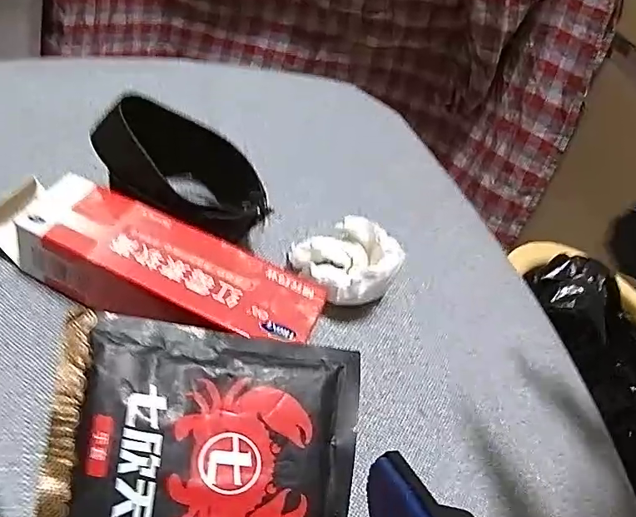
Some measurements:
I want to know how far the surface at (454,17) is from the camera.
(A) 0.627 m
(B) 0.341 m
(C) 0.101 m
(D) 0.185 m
(A) 0.627 m
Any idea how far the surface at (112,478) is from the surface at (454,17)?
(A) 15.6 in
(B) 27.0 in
(B) 27.0 in
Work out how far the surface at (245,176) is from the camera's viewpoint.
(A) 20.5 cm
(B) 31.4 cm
(A) 20.5 cm
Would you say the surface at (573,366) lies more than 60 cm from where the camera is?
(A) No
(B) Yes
(A) No
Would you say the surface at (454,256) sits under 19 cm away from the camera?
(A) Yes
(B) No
(B) No
